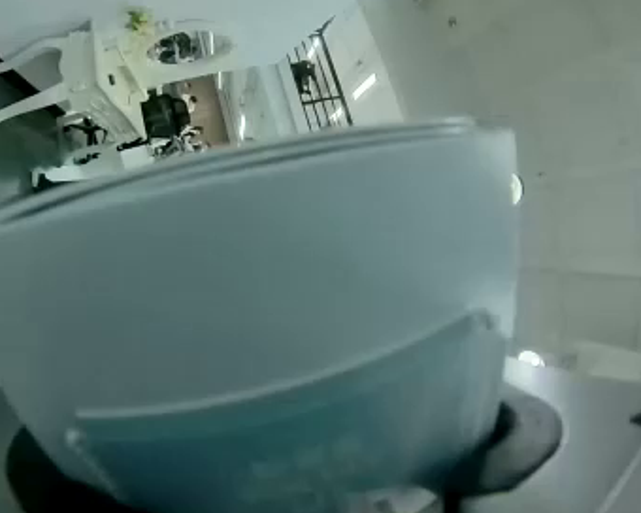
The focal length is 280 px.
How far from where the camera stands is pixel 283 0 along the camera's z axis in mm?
1397

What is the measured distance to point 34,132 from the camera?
4.580 feet

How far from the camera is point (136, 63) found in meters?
1.407

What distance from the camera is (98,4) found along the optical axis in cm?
85.8

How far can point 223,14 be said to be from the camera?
136.1cm
